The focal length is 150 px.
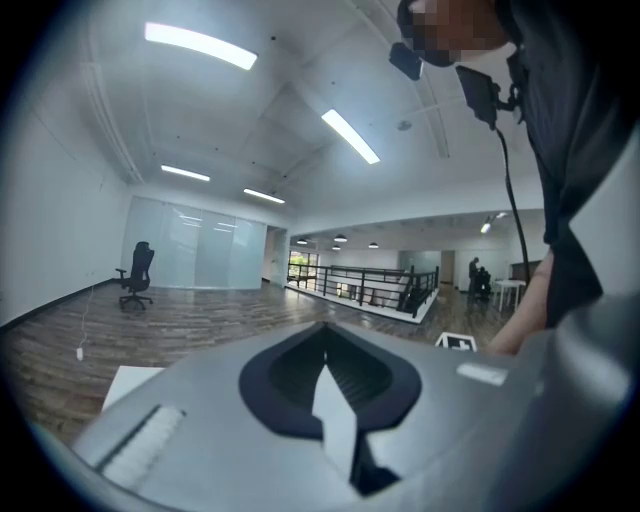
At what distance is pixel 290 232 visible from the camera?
17.413ft

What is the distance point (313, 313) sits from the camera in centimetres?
285.2

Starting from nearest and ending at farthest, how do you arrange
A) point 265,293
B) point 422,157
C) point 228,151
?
point 422,157
point 228,151
point 265,293

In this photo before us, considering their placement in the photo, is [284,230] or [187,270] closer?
[187,270]

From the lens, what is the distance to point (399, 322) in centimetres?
247.8

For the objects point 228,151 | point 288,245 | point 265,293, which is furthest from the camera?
point 288,245

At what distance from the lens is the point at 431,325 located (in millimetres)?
2221

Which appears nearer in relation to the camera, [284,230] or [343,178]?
[343,178]

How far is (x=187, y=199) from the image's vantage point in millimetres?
3095

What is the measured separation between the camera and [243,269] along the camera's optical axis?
4227 millimetres

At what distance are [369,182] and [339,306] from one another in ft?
10.042

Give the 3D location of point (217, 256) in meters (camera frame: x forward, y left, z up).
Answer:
(3.692, 2.819, -0.148)

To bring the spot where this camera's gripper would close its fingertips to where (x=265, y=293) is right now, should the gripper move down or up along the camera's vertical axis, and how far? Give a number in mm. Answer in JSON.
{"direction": "down", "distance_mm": 1139}

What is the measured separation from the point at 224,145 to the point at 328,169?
2505mm

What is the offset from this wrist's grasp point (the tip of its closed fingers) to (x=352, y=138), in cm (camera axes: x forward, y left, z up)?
(153.9, -40.1, 149.1)

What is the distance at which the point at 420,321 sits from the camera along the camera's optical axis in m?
2.397

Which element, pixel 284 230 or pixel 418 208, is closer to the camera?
pixel 418 208

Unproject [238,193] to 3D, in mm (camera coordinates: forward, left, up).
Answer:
(4091, 2468, 1743)

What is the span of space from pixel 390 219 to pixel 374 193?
29.79 inches

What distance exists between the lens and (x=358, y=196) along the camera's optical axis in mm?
3535

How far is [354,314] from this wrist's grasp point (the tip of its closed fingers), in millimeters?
3181

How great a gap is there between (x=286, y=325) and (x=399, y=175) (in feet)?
11.907

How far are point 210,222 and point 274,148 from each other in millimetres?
2567

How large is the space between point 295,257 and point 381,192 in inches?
136.04

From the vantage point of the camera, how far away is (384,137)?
7.560 feet

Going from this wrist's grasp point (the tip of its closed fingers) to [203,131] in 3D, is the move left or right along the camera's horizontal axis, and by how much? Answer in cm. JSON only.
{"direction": "left", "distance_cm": 236.9}

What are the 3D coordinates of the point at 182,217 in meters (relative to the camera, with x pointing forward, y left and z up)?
(3.035, 3.520, 0.861)
